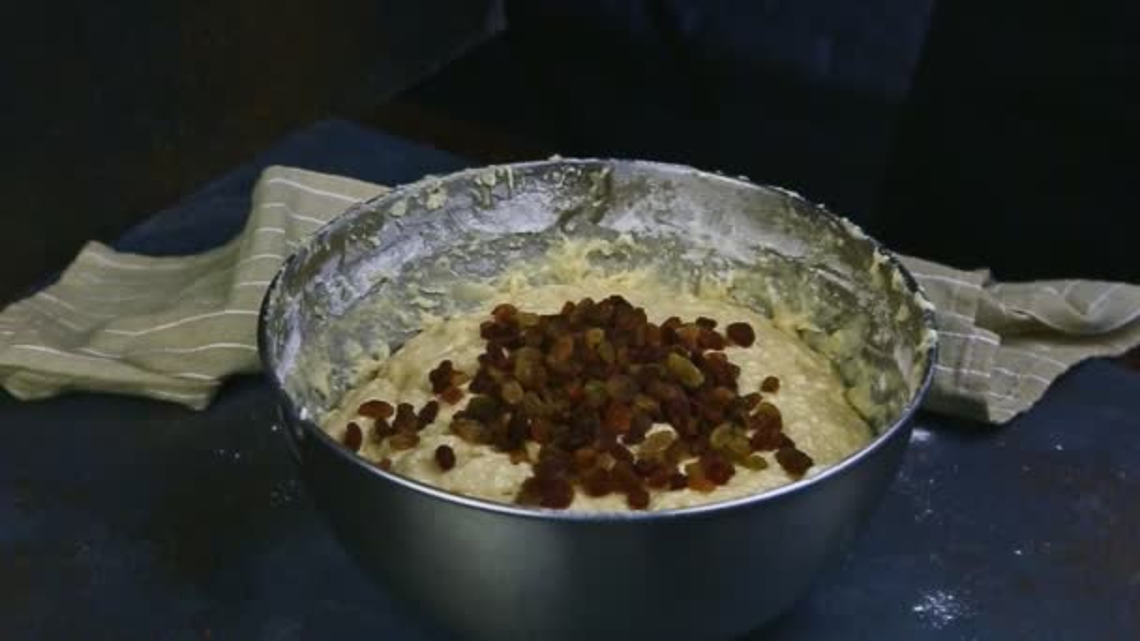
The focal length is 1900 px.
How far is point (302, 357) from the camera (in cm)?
74.7
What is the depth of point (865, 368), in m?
0.76
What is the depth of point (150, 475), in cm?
76.6
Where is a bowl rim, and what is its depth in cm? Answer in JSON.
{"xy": [567, 512], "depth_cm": 58.7}
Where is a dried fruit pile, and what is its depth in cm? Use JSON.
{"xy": [600, 405], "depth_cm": 69.7}
